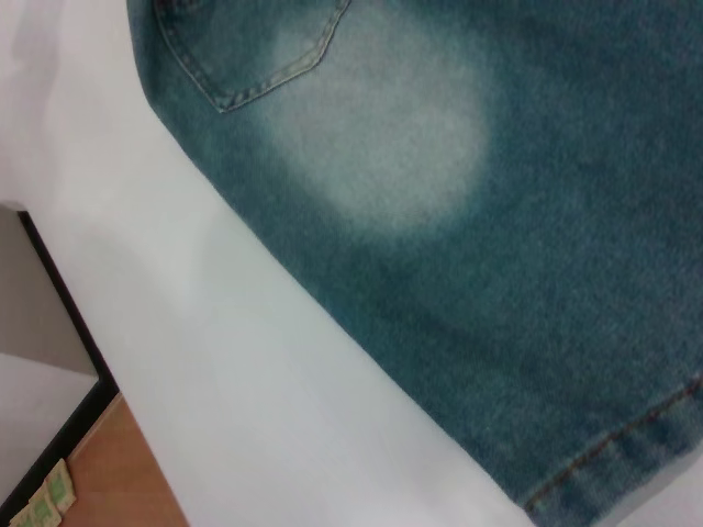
Looking at the surface at 469,90 and the surface at 532,273, the camera sits closer to the surface at 532,273.
From the viewpoint of this photo, the surface at 31,394 is 136 cm away.
Relative to the camera, the surface at 234,486 sits at a depth of 28 cm.
The range from the camera to the surface at 668,227 is 22 cm.
The depth gap between the surface at 662,315 and the farther surface at 68,326 is 135 cm.
